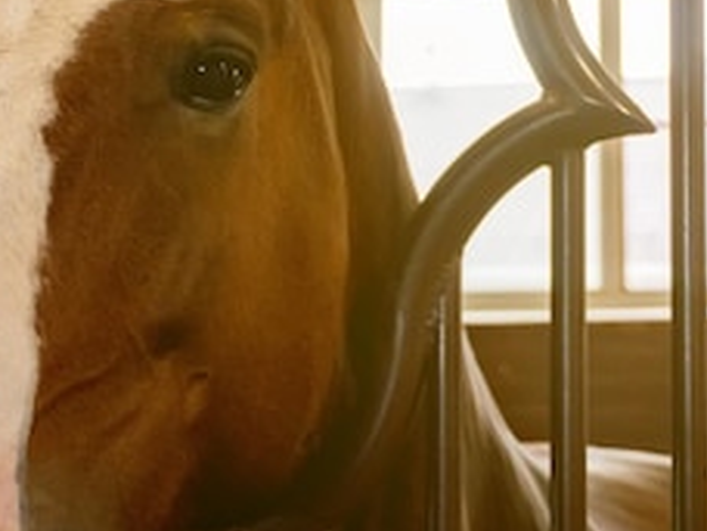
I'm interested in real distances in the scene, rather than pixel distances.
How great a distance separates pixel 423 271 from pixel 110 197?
0.55 ft

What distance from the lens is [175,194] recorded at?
92 centimetres

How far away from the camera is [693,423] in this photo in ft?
2.70

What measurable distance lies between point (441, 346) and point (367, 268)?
30cm

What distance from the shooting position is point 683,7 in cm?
84

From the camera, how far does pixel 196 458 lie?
0.97 meters

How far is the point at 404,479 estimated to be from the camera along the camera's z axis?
119cm

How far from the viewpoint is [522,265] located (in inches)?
207

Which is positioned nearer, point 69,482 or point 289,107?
point 69,482

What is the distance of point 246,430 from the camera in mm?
999

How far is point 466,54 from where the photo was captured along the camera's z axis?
206 inches

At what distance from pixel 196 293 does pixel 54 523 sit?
0.18 meters

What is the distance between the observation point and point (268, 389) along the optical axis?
1007 mm

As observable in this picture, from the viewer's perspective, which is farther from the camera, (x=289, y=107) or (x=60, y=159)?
(x=289, y=107)

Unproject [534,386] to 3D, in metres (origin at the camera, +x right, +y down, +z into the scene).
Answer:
(0.45, 0.30, 4.44)

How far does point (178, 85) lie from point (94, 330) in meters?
0.15

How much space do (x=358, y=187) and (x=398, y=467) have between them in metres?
0.19

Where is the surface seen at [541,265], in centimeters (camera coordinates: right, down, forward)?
(55, 0, 524)

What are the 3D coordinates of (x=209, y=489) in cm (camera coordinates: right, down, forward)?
(-8, 13, 100)

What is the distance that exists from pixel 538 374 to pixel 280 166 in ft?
11.3
